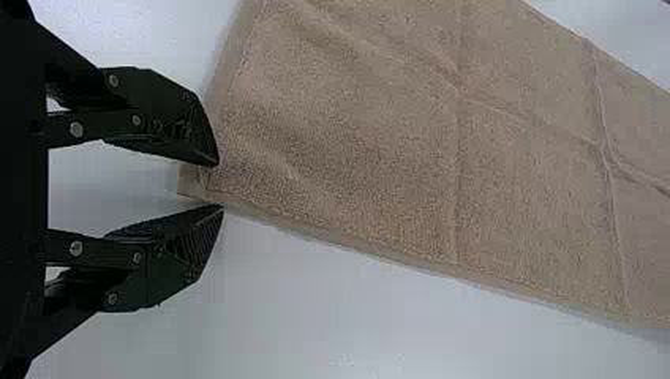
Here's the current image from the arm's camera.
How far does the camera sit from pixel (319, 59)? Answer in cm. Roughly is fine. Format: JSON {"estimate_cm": 30}
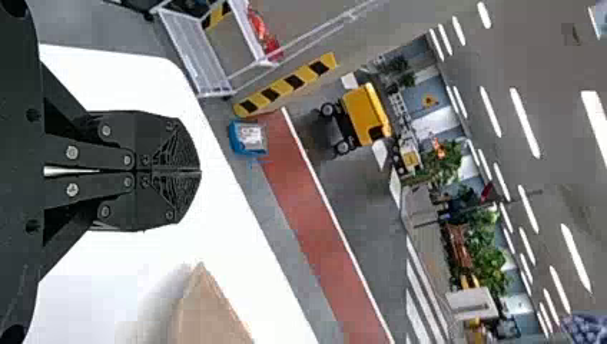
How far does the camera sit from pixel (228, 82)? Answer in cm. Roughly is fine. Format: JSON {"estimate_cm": 213}
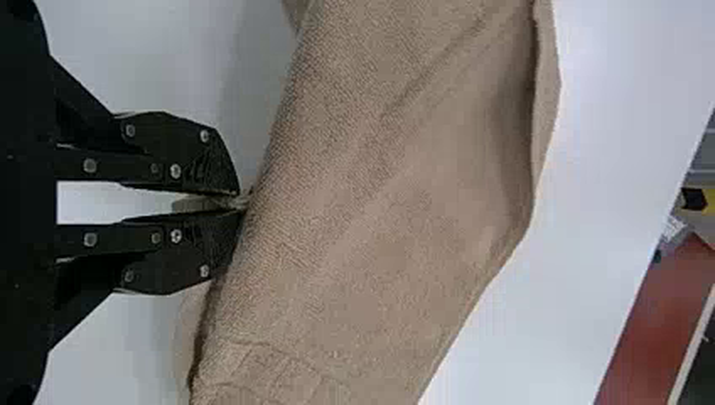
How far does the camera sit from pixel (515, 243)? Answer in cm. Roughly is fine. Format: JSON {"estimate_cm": 33}
